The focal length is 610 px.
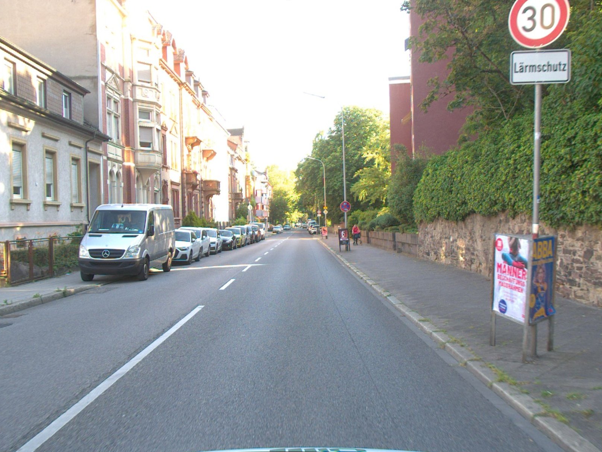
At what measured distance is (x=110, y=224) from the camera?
20.0 m

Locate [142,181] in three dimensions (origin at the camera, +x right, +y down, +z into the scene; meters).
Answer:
(-10.03, -2.67, 38.22)

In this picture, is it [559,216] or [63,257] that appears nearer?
[559,216]

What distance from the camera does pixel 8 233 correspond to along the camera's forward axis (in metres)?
21.0

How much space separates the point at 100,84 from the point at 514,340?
28403 mm

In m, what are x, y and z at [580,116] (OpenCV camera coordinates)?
(4.38, -1.63, 9.63)

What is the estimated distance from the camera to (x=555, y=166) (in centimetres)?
1042

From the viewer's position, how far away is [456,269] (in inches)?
688

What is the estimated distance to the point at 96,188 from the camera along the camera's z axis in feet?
102

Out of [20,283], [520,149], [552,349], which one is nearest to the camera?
[552,349]

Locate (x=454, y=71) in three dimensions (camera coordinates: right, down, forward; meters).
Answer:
(3.14, -3.02, 12.54)

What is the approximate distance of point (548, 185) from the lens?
424 inches

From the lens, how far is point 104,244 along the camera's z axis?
58.9 feet

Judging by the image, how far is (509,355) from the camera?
682cm

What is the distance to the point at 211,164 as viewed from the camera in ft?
229

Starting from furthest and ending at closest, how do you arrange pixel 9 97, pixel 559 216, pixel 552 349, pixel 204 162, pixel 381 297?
1. pixel 204 162
2. pixel 9 97
3. pixel 381 297
4. pixel 559 216
5. pixel 552 349

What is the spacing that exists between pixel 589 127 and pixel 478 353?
4236 mm

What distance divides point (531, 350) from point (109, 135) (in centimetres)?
2983

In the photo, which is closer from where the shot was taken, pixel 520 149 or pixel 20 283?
pixel 520 149

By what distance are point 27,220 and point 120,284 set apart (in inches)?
282

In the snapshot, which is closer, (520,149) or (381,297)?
(520,149)

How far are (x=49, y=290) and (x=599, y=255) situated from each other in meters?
12.5

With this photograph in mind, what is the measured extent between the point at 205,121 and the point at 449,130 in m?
36.9
